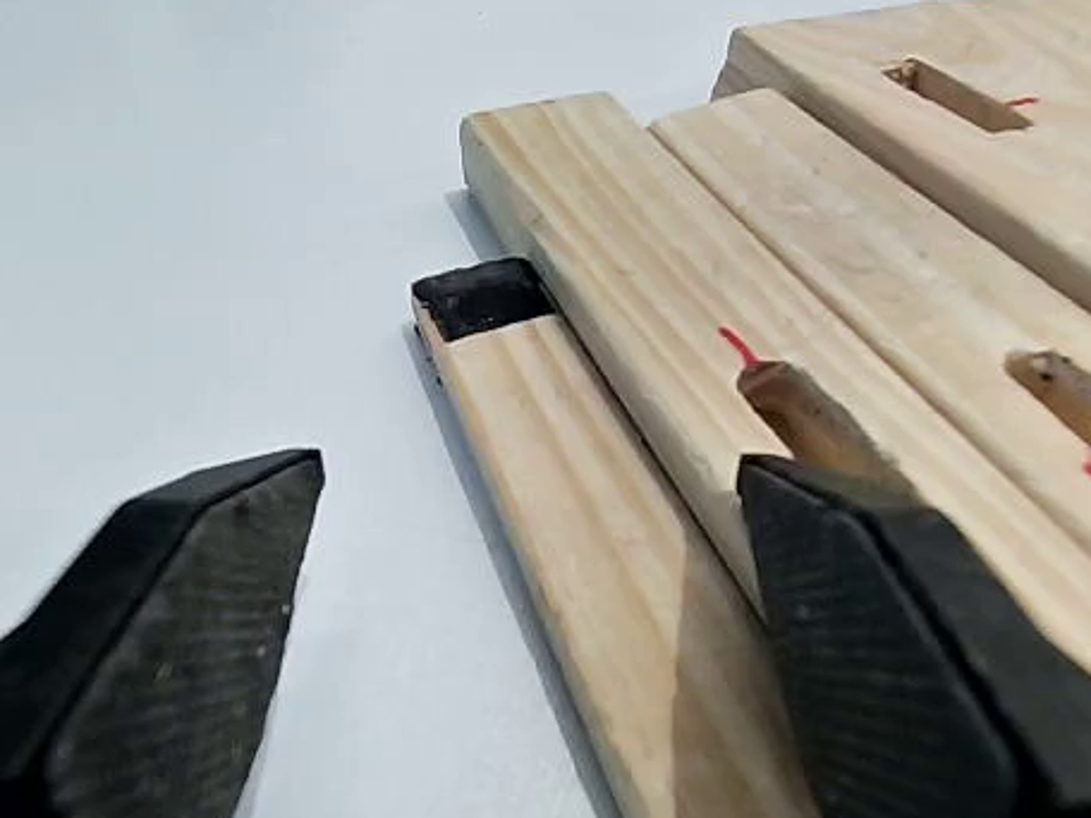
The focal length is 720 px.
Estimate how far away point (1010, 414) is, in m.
0.107
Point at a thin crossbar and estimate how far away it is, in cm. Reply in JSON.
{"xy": [608, 646], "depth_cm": 9.6}
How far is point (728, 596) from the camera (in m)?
0.101
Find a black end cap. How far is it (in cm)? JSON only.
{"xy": [482, 295], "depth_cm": 14.7}
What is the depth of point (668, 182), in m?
0.156
